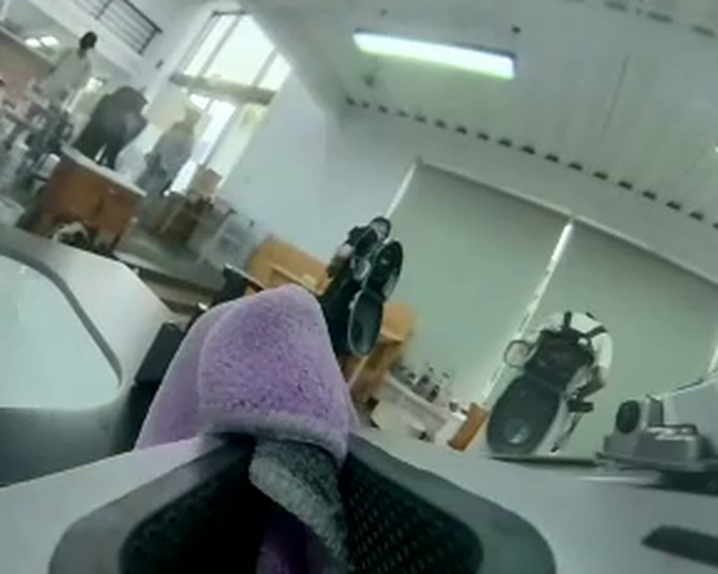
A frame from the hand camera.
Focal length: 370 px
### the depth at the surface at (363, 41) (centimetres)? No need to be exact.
approximately 248 centimetres

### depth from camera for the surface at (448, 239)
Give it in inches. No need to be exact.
approximately 161 inches

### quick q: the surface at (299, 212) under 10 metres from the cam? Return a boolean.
true

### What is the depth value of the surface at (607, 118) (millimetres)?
approximately 2590 millimetres

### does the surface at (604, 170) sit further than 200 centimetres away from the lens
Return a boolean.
true

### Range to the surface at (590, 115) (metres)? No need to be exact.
approximately 2.67 metres

